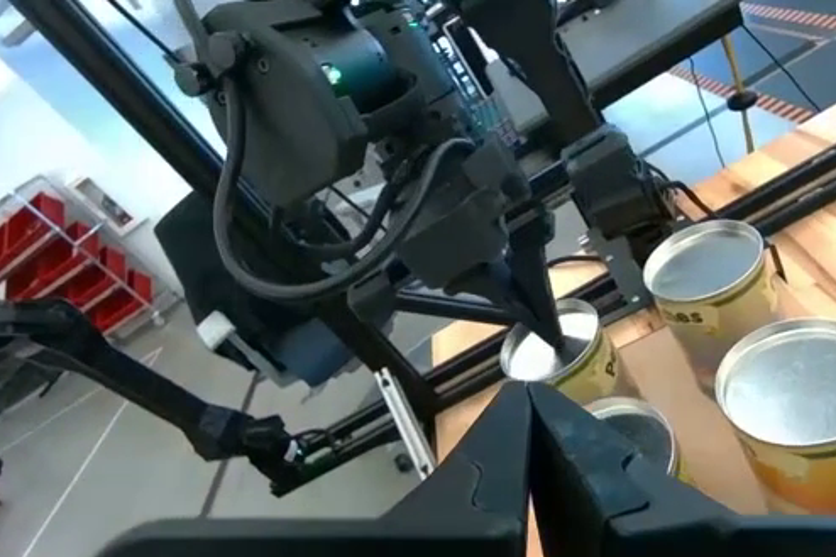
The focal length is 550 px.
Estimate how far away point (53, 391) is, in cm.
530.7
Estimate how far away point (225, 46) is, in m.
0.210
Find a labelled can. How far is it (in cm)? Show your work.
Position in the image: (708, 276)
Endpoints: (670, 328), (770, 274)
Apparent size = sqrt((770 - 670)^2 + (328 - 274)^2) = 114 px
Physical size: about 6.4 cm
Distance = focal length * physical size / apparent size = 550 * 6.4 / 114 = 30.9 cm
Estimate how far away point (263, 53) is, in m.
0.210
